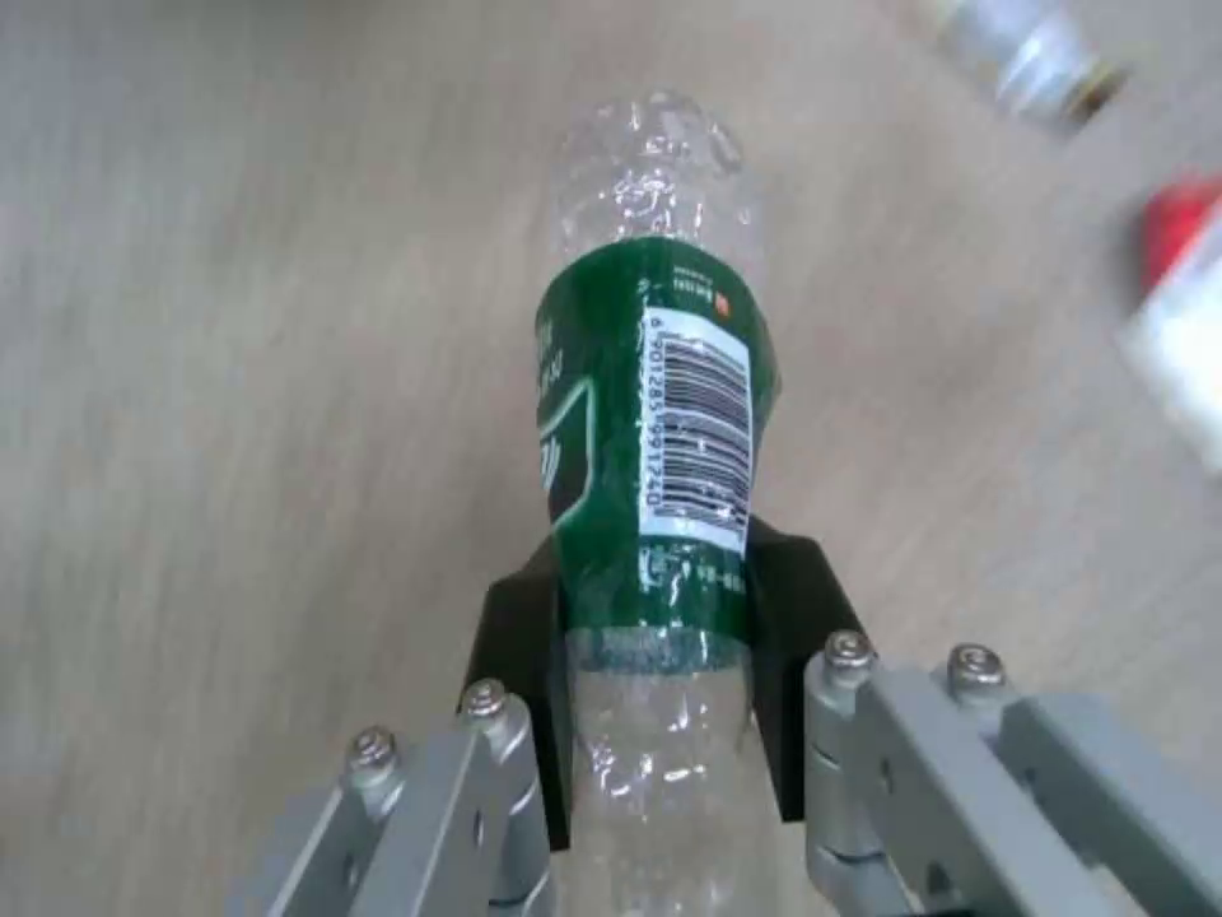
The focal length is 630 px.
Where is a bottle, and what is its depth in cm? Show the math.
Position in the image: (656, 352)
Edges: (549, 508), (747, 502)
Size in the image = √((747 - 549)² + (508 - 502)²) = 198 px
Physical size ≈ 3.4 cm
Depth = focal length × physical size / size in the image = 630 × 3.4 / 198 = 10.8 cm
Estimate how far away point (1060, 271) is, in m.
0.306
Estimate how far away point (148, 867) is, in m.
0.156
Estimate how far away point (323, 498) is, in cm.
19.8
